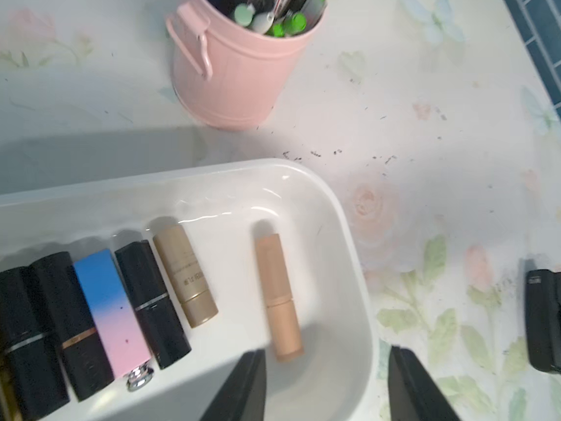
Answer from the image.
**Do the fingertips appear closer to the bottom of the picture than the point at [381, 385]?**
No.

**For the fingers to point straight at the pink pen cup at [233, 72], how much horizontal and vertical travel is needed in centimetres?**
6.2 cm to the left, 4.2 cm up.

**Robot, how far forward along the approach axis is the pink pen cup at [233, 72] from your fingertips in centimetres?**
16.1 cm.

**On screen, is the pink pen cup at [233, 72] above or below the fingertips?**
Above.

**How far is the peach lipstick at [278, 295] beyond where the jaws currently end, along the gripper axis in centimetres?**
12.0 cm.

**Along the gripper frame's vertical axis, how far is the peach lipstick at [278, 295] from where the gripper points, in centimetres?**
10.6 cm down.

